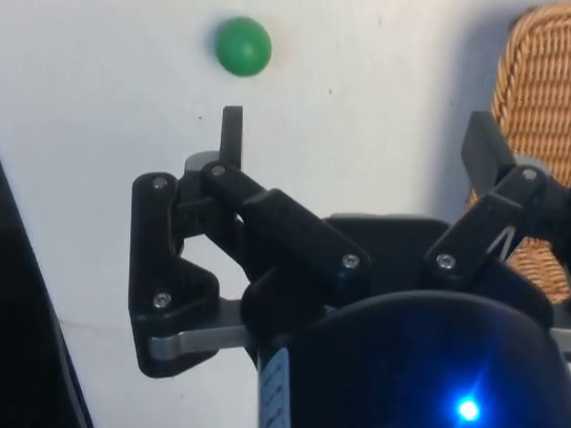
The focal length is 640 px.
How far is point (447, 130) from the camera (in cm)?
56.4
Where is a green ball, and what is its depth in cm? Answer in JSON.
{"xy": [244, 40], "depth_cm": 46.9}
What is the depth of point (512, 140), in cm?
55.4
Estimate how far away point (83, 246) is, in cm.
64.4
